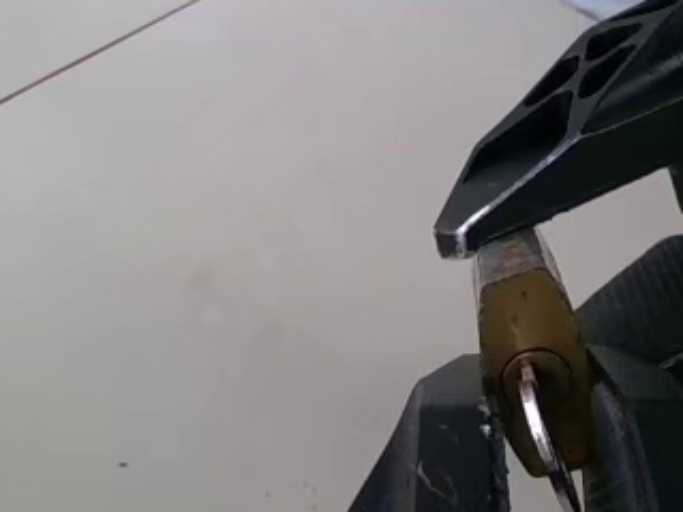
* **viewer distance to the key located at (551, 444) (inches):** 3.4
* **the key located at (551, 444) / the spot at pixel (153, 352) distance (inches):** 6.6
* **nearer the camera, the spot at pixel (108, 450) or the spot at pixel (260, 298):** spot at pixel (108, 450)
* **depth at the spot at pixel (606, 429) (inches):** 3.0
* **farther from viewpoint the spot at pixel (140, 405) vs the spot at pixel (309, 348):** spot at pixel (309, 348)
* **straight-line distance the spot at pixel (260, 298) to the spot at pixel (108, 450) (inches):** 2.9
